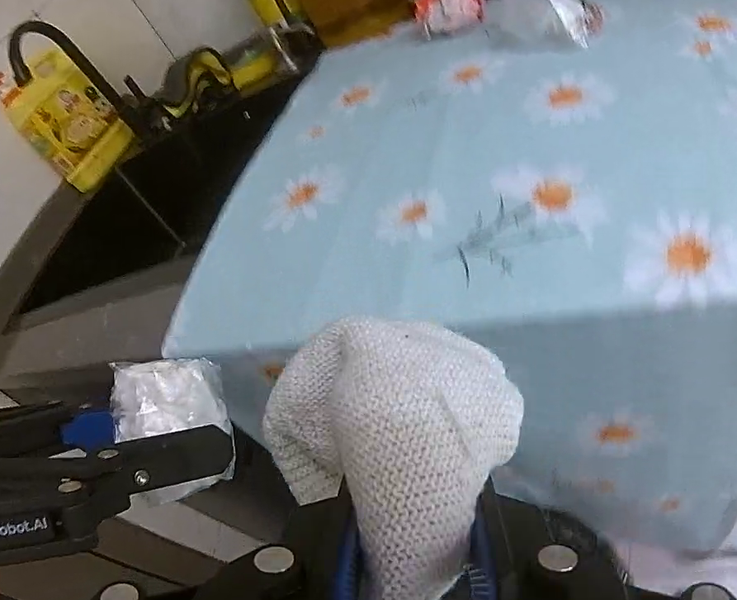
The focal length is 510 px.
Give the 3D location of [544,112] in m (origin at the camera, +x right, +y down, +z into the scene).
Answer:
(0.105, -0.117, 0.284)

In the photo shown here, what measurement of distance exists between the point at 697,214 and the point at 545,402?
0.12m

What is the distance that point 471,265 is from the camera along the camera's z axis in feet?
0.75

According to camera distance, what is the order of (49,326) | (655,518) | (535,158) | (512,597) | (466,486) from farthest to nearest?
(49,326) → (655,518) → (535,158) → (466,486) → (512,597)

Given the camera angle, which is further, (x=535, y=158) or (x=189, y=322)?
(x=189, y=322)

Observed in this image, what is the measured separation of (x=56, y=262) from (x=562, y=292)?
0.68m

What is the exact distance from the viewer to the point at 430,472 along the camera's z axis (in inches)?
3.46

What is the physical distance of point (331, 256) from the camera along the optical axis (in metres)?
0.28

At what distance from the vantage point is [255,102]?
0.59m

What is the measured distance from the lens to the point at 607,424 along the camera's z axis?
0.833 feet

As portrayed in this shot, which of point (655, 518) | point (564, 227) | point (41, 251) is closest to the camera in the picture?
point (564, 227)

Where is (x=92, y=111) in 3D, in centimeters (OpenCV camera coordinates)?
(-44.7, -30.9, 69.2)

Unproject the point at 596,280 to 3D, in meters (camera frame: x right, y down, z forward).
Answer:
(0.093, -0.009, 0.193)

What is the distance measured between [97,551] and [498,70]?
878 millimetres

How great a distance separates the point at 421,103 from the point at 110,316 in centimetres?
29.8

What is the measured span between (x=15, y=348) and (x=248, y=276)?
1.273ft

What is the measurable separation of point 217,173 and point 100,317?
359 millimetres

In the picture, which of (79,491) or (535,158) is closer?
(79,491)

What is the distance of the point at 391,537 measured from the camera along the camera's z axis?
8.8cm

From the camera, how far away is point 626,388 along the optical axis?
22.1 cm

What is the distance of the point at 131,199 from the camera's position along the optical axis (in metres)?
0.74

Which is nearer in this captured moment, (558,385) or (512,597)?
(512,597)

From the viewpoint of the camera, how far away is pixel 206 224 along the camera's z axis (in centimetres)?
78.3
